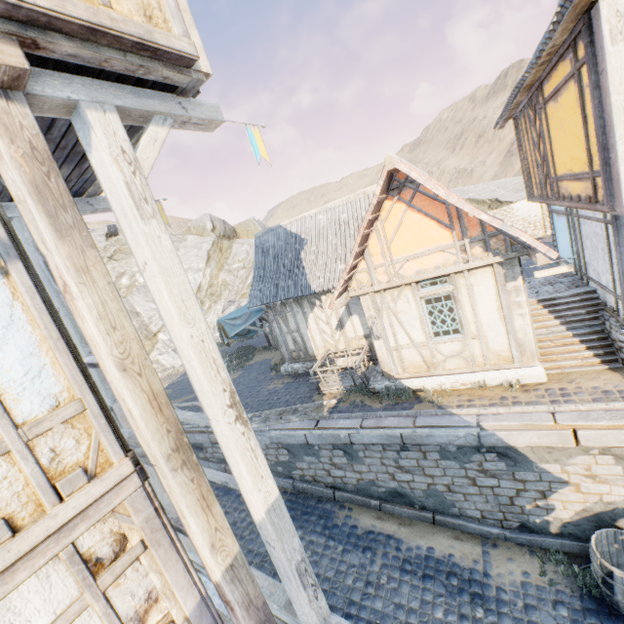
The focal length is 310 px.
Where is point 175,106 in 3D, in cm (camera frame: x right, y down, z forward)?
(-131, -197, 300)

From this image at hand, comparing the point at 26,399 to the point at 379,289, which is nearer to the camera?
the point at 26,399

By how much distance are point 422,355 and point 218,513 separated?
24.8 ft

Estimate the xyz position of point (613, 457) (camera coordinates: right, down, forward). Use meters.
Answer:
(5.98, 2.89, 6.19)

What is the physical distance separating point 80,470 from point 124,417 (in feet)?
9.43

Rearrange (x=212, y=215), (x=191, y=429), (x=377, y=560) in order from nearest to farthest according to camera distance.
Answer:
(x=377, y=560), (x=191, y=429), (x=212, y=215)

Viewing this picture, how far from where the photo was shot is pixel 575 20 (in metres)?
4.59

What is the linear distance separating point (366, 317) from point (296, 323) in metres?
4.56

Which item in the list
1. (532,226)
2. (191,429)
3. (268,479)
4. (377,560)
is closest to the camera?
(268,479)

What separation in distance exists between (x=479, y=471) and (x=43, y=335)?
8716mm

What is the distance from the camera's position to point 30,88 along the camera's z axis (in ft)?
7.00

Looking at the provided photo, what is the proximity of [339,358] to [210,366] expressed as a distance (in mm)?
10300

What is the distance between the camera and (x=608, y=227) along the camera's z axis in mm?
7047

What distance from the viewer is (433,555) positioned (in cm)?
769

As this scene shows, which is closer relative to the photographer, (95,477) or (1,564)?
(1,564)

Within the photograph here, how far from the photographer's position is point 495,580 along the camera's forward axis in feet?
22.8

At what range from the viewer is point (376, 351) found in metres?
9.70

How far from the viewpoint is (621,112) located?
4.62 metres

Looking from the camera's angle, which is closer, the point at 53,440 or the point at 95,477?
the point at 53,440

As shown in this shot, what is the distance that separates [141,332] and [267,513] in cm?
3464

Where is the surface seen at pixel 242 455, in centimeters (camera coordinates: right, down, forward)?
(-68, 140, 303)

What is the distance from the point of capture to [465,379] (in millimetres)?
8688

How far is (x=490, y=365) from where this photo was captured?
27.7 ft
